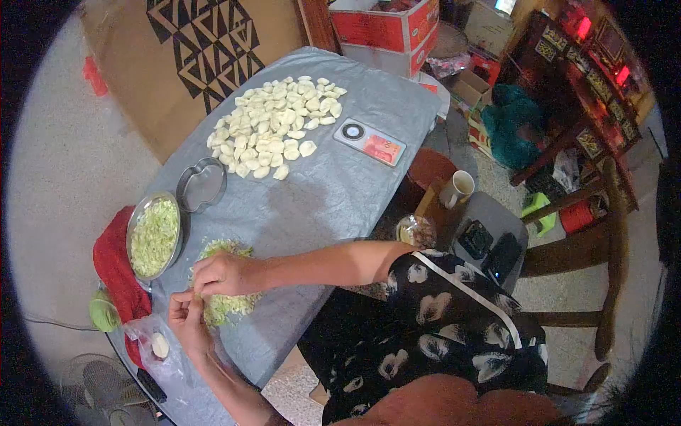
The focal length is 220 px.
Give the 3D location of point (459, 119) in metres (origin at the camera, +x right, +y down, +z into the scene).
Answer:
(0.910, -0.703, 1.386)

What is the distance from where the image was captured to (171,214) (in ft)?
1.29

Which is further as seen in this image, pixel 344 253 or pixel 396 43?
pixel 396 43

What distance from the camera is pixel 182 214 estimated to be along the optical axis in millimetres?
418

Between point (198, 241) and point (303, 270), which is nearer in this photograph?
point (303, 270)

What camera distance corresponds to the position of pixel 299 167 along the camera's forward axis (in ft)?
1.54

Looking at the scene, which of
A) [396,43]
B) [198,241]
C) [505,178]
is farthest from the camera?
[505,178]

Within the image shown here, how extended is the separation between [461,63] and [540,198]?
1.11 metres

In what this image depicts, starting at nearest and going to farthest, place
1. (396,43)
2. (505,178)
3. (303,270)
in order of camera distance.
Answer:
1. (303,270)
2. (396,43)
3. (505,178)

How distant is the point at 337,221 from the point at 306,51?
2.220ft

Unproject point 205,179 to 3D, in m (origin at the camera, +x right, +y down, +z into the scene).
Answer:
(-0.340, -0.082, 0.468)

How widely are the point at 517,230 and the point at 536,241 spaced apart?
1.17 metres

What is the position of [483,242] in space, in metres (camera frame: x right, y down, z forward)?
(0.357, 0.076, 0.460)

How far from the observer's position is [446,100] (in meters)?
0.83

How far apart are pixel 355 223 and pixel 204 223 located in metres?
0.33

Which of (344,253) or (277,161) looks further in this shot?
(277,161)

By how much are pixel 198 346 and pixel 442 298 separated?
378 millimetres

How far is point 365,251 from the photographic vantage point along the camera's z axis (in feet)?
1.17

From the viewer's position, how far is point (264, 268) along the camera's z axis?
31.6 centimetres

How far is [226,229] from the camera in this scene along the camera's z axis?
416 millimetres

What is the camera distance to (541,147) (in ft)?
3.96

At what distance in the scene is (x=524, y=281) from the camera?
1082 mm

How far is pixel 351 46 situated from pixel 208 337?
116.0 centimetres
